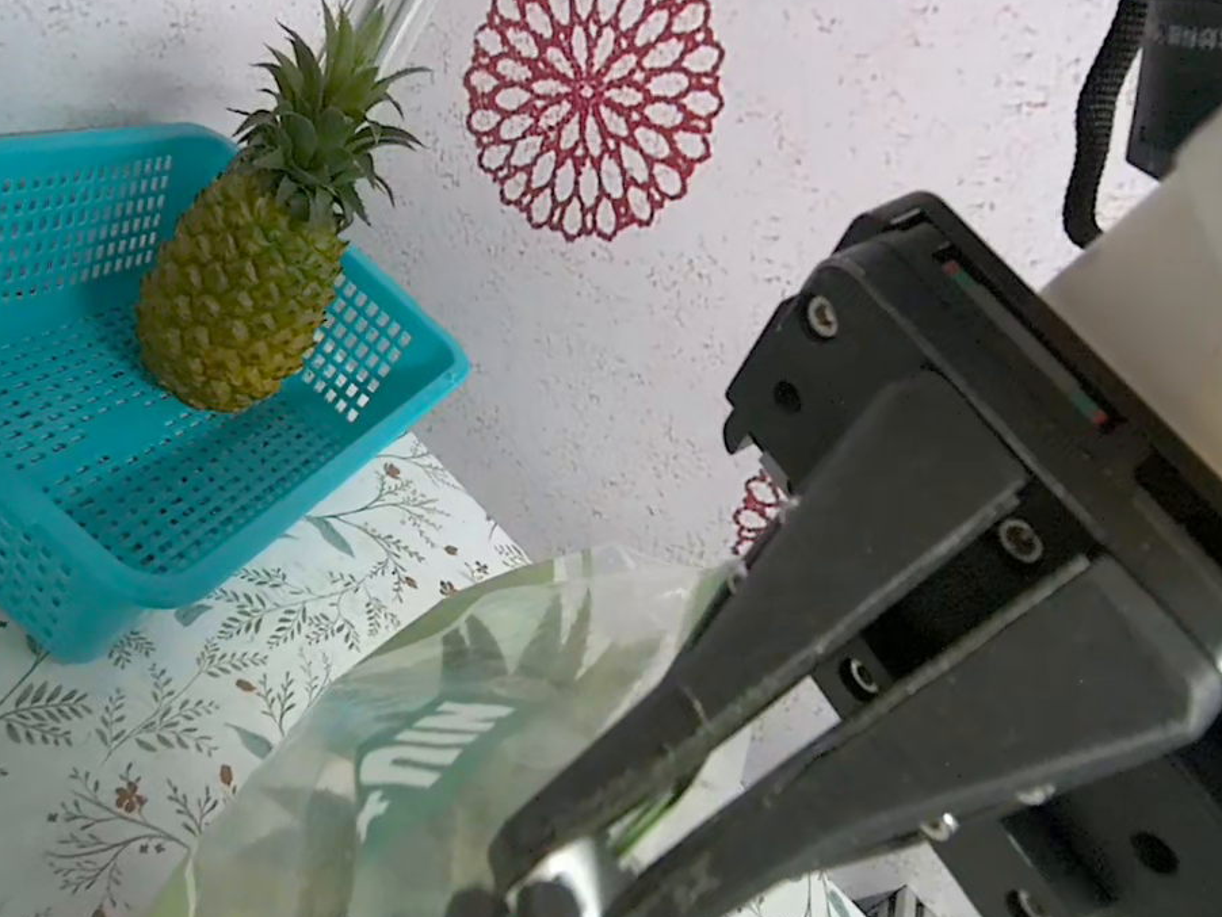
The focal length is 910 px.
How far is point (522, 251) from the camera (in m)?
0.74
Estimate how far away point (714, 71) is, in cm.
64.1
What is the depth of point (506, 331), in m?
0.76
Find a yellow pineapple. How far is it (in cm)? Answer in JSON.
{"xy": [237, 293], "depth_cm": 57.2}
